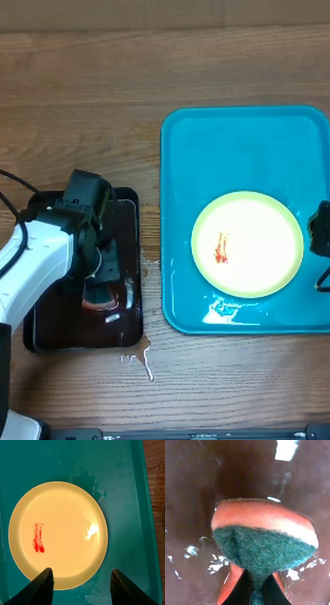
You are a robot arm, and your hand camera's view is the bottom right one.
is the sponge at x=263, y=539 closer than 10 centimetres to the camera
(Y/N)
Y
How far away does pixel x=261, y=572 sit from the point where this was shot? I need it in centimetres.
About 7.6 centimetres
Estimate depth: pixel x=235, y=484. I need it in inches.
About 3.2 inches
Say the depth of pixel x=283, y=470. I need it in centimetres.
About 7.8 centimetres
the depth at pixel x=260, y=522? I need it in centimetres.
About 7.1 centimetres
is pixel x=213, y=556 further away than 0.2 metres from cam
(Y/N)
N
